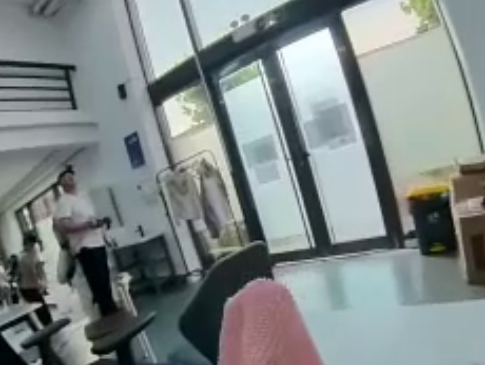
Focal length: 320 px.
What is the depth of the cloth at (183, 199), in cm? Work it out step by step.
Physical span ≈ 59.3 cm
Edges: (176, 170), (188, 220)
Span in the image = √((188 - 176)² + (220 - 170)²) = 51 px
Depth = focal length × physical span / span in the image = 320 × 59.3 / 51 = 372.1 cm
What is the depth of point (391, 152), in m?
2.783
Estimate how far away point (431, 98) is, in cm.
248.0
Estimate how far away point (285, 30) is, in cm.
290.1
